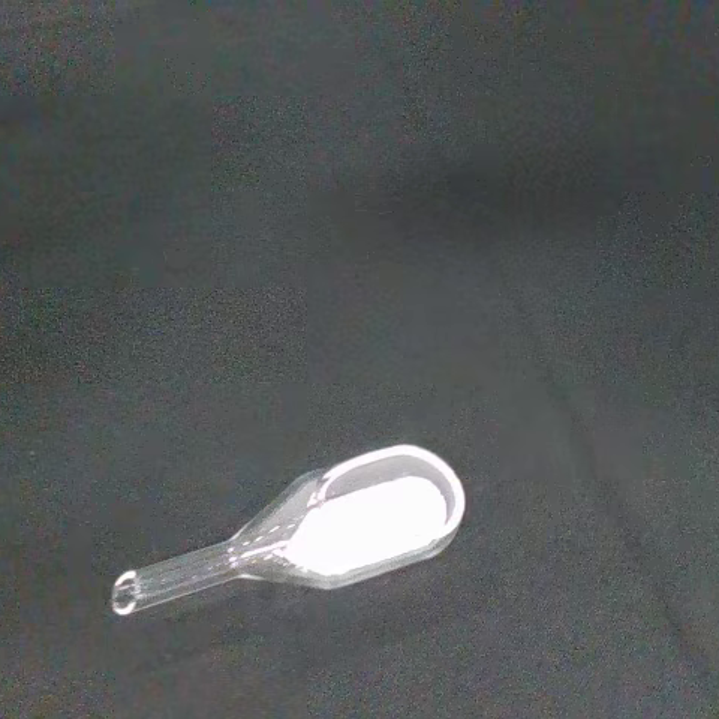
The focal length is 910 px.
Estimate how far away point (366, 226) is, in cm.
37.3
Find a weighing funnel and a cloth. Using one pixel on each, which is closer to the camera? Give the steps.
Weighing funnel: pixel (328, 534), depth ≈ 28.4 cm
Cloth: pixel (596, 225), depth ≈ 37.7 cm
Compare the depths: 28.4 < 37.7
Answer: weighing funnel
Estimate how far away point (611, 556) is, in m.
0.292
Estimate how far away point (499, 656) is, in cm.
27.2
